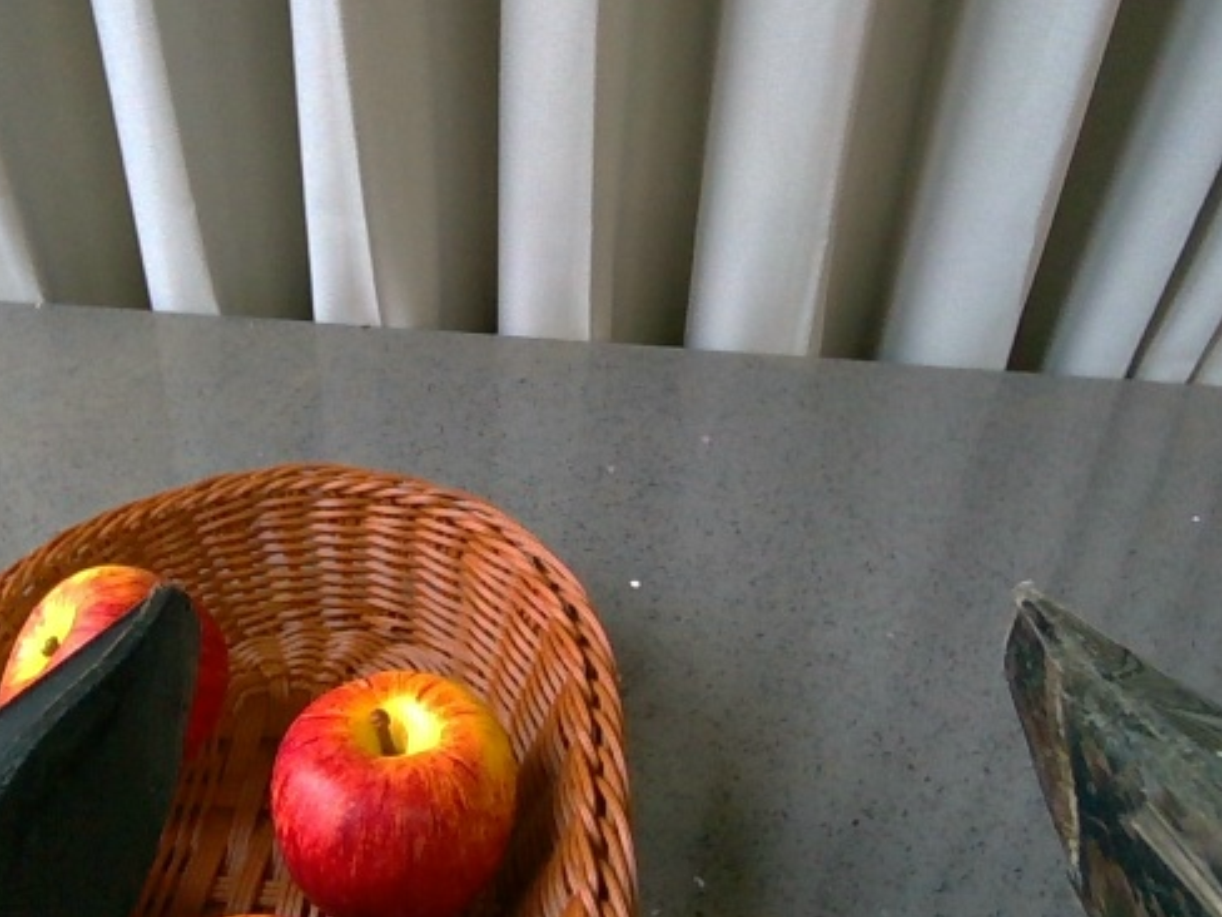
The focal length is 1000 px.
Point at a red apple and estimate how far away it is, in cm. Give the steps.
Location: (394, 767)
Edge pixels: (271, 800), (514, 800)
Size in the image = 514 - 271 = 243 px
True size: about 7.0 cm
Distance from the camera = focal length * true size / size in the image = 1000 * 7.0 / 243 = 28.8 cm
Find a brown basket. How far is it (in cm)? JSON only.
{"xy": [334, 572], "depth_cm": 43.0}
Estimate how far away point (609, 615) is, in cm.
46.0
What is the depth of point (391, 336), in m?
0.701
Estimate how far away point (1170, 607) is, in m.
0.469
